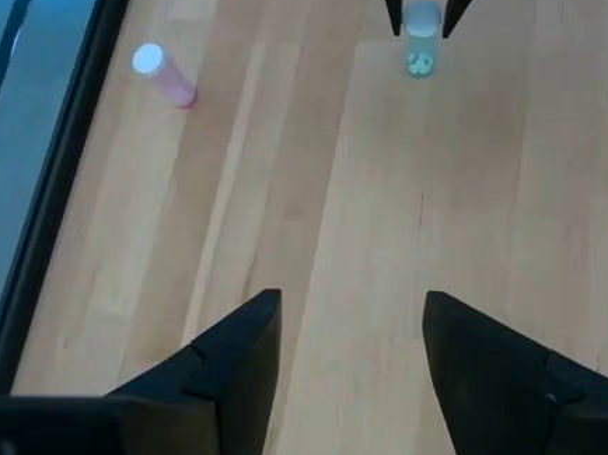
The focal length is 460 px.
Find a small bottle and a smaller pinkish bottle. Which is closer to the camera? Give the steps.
Small bottle: at (423, 9), depth ≈ 31.1 cm
Smaller pinkish bottle: at (156, 65), depth ≈ 35.3 cm
Depths: 31.1 < 35.3
Closer: small bottle
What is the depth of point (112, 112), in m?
0.429
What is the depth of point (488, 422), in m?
0.075
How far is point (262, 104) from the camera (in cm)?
39.5
